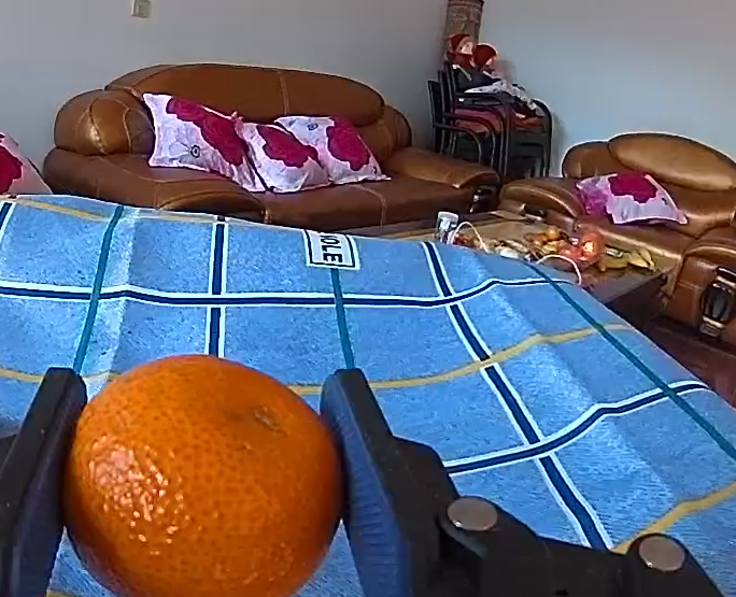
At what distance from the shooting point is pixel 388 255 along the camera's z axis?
18.27 inches

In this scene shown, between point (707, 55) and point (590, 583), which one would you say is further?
point (707, 55)

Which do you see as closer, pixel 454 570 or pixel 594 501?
pixel 454 570

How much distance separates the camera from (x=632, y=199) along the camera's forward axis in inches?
120.78

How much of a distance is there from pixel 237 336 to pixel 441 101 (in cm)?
385.0

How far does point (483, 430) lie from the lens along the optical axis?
32.1 centimetres

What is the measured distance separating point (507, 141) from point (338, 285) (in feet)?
11.617

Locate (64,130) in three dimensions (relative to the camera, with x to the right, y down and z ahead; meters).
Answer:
(-1.245, -0.690, 2.459)

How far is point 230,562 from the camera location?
0.276 ft

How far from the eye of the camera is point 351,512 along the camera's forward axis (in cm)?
9.8

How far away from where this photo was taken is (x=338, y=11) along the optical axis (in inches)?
139.84

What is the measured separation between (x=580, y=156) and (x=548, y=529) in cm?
372.1

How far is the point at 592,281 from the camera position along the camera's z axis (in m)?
1.811

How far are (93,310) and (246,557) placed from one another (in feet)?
1.075

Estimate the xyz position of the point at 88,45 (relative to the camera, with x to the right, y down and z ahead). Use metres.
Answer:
(-1.180, -1.094, 2.519)

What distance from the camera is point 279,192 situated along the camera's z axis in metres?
2.552

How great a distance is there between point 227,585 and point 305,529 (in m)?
0.014

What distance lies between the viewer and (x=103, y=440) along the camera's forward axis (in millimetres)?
91

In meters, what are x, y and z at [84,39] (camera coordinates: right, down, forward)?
(-1.191, -1.116, 2.492)

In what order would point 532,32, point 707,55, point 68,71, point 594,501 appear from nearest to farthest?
point 594,501 → point 68,71 → point 707,55 → point 532,32

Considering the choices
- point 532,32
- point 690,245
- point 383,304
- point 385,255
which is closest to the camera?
point 383,304

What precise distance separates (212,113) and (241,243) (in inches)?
89.73

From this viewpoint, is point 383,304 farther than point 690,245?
No
